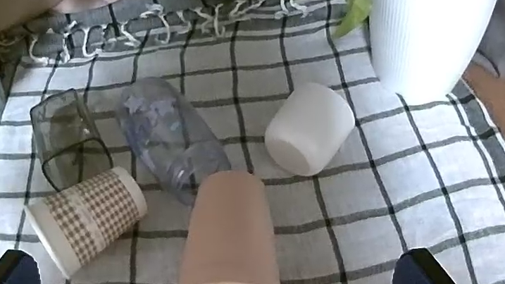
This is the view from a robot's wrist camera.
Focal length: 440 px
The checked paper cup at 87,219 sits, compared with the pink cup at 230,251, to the left in the photo.
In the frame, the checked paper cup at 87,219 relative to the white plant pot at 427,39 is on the left.
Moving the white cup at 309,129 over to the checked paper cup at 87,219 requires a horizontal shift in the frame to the left.
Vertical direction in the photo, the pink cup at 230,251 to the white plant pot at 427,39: up.
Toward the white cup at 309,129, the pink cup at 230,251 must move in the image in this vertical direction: up.
